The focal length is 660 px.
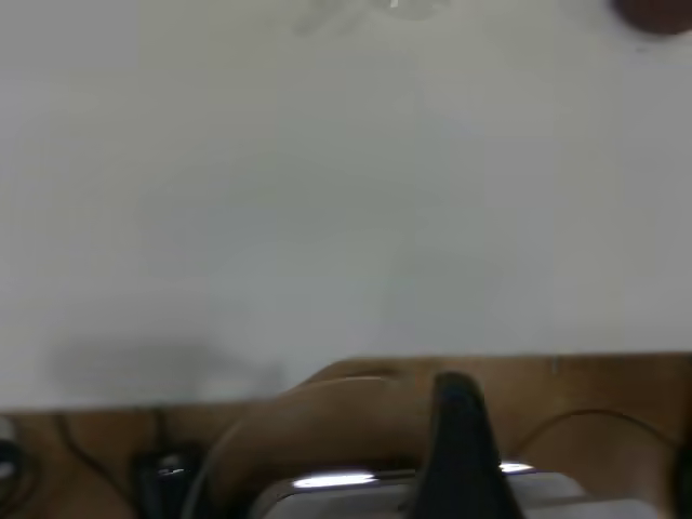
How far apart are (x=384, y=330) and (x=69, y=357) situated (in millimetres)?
205

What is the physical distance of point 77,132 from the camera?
430mm

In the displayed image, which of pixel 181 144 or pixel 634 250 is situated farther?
pixel 634 250

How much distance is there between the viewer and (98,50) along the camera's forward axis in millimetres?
439

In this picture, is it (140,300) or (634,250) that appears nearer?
(140,300)

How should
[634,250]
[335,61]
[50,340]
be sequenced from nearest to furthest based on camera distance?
1. [50,340]
2. [335,61]
3. [634,250]

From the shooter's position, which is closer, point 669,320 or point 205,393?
point 205,393

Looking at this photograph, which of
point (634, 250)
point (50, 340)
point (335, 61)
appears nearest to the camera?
point (50, 340)

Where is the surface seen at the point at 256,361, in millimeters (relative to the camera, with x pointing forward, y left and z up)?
(443, 65, -63)

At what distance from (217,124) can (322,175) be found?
7.9cm

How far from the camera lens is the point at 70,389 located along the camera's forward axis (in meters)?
0.41

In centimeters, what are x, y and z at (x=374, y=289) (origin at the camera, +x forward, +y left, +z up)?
(46.8, -1.5, -1.5)

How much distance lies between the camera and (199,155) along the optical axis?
448 millimetres

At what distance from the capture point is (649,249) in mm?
524

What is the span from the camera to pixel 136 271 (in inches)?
16.94

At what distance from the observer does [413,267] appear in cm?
47.7

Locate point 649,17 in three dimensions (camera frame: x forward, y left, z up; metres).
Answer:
(0.518, -0.229, 0.194)

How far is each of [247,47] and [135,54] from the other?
7.4cm

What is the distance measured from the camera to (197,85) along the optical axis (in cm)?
45.2

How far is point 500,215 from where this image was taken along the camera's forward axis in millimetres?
497

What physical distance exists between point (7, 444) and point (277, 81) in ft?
3.08

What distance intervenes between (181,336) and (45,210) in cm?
11.6

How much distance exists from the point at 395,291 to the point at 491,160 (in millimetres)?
126
